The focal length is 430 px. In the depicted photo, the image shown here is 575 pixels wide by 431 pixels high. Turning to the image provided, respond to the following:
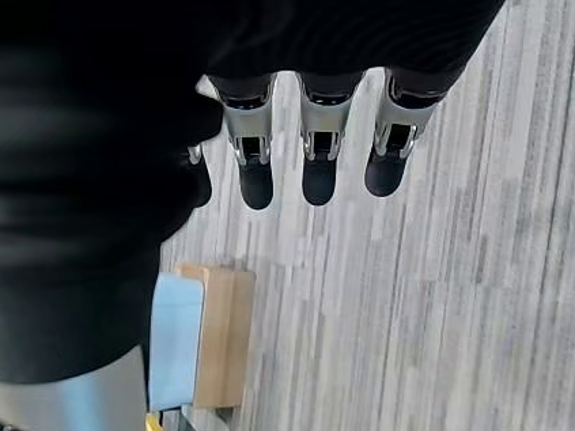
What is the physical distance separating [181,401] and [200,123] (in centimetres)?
127.7

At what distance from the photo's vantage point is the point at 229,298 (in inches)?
49.41

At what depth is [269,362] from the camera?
1.173 meters

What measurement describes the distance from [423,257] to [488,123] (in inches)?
9.49

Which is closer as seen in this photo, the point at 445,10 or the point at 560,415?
the point at 445,10

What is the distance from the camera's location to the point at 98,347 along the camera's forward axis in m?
0.065

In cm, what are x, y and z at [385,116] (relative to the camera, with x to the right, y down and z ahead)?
(3.0, -3.0, 13.7)

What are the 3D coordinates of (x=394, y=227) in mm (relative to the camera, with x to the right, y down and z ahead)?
(208, 25, 830)

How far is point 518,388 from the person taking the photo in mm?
595

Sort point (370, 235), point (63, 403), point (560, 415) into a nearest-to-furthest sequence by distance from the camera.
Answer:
point (63, 403) → point (560, 415) → point (370, 235)

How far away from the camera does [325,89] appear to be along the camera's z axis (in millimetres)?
128

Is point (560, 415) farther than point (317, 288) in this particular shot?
No

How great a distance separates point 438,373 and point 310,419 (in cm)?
41.5

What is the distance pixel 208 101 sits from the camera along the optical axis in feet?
0.211

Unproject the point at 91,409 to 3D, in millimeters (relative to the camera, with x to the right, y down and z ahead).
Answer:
(-32, 32, 68)

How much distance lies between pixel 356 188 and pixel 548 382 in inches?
20.33

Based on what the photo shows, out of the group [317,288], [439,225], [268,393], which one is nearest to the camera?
[439,225]

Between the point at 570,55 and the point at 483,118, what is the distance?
0.444 ft

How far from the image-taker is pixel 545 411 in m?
0.559

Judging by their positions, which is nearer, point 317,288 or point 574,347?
point 574,347

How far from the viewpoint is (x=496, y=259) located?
2.133ft

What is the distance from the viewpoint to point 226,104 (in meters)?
0.143

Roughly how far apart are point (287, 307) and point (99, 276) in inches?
42.80
